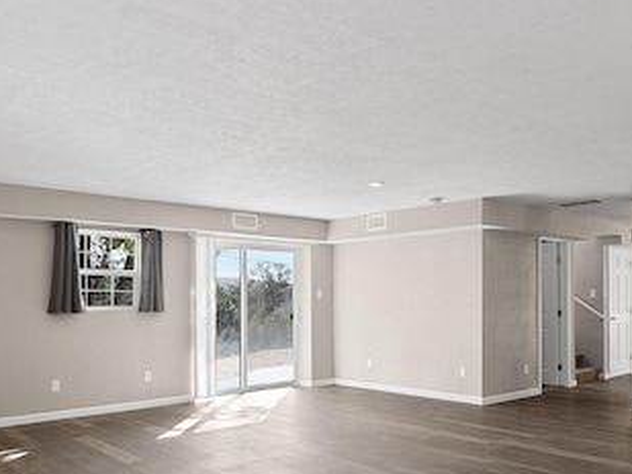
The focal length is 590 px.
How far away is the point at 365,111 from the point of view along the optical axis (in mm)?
3933

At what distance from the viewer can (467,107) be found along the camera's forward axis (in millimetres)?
3789

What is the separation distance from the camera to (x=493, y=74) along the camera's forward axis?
3.24 metres

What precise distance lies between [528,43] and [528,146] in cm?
196

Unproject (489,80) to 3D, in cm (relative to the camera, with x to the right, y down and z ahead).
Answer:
(99, -87, 333)

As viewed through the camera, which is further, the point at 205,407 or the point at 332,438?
the point at 205,407

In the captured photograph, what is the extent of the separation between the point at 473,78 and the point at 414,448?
3.23 m

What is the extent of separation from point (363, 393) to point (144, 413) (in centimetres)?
292

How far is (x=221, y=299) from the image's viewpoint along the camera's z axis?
848 centimetres

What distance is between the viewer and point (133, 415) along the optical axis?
696 centimetres

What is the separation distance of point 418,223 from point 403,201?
1.90 feet

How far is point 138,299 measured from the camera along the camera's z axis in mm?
7638

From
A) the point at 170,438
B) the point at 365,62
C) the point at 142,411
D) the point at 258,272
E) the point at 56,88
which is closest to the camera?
the point at 365,62

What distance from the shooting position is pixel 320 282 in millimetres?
9306

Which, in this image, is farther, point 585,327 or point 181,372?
point 585,327

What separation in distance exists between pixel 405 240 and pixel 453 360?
186 centimetres

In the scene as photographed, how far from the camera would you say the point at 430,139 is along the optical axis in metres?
4.57

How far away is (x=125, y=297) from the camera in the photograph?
7.60 meters

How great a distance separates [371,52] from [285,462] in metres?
3.24

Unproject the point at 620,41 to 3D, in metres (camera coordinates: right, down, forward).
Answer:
(1.46, -0.93, 2.77)

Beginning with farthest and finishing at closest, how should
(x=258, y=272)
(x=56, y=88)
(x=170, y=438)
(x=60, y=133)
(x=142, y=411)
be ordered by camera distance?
(x=258, y=272), (x=142, y=411), (x=170, y=438), (x=60, y=133), (x=56, y=88)

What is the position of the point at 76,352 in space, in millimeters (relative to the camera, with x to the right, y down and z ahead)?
(-2741, 1377, 7094)

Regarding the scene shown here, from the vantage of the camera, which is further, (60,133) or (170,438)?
(170,438)
